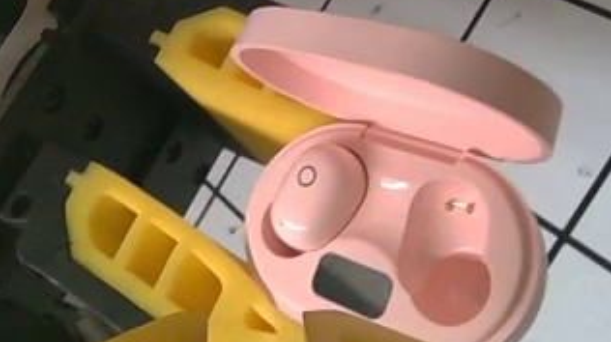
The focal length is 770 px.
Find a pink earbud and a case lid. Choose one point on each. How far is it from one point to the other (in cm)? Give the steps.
Pink earbud: at (323, 190), depth ≈ 14.5 cm
Case lid: at (422, 84), depth ≈ 11.6 cm
Difference across the image ≈ 2.4 cm
Depth difference = 14.5 − 11.6 = 2.9 cm
Straight-line distance = √(difference across the image² + depth difference²) = √(2.4² + 2.9²) = 3.8 cm
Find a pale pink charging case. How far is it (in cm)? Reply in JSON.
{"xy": [314, 58], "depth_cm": 13.1}
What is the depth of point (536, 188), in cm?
35.9
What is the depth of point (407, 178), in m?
0.143
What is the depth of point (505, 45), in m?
0.392
